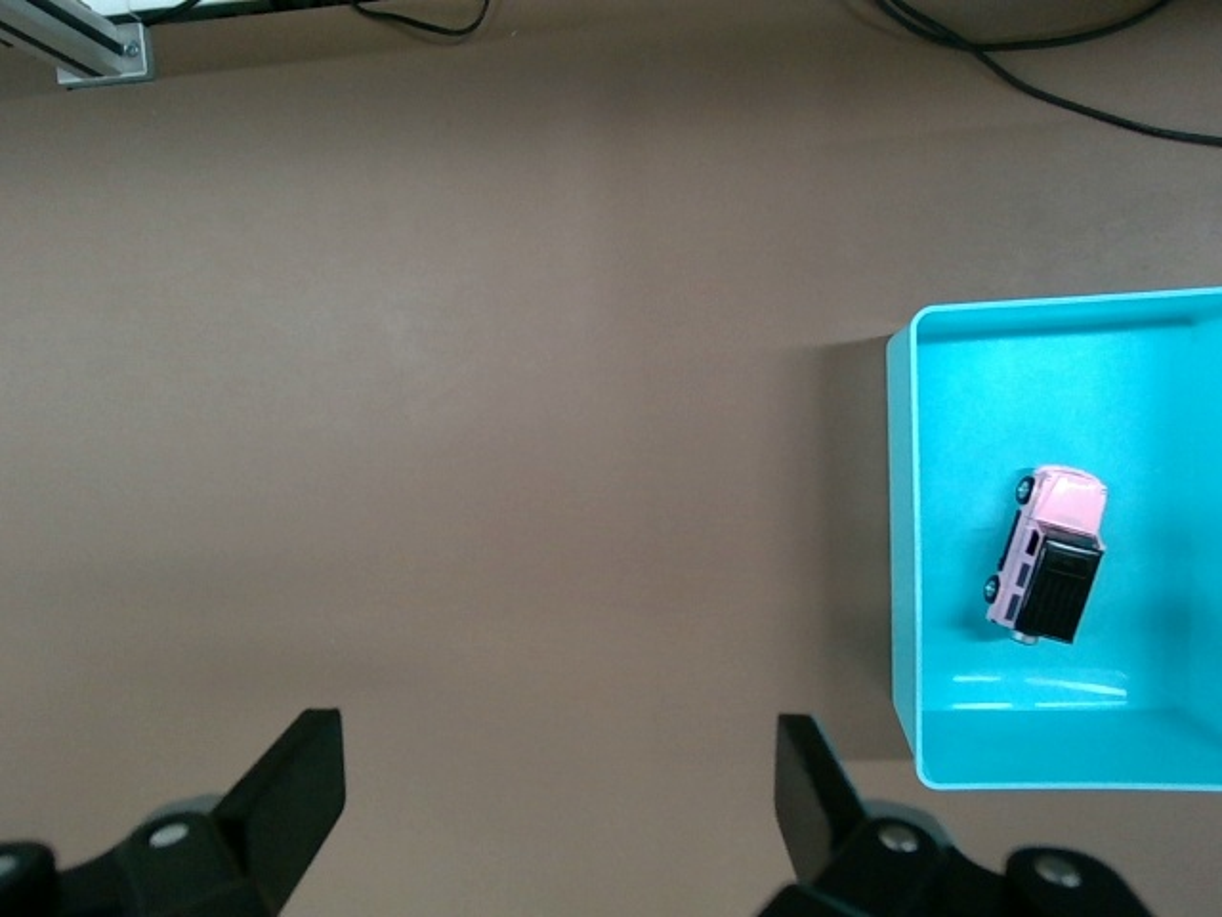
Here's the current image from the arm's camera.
What length does the pink jeep toy at <1037, 593> have? Use centimetres. 13.2 centimeters
How long would a straight line from the pink jeep toy at <1037, 593> to the turquoise bin at <1096, 383> be? Use centimetres. 16.7 centimeters
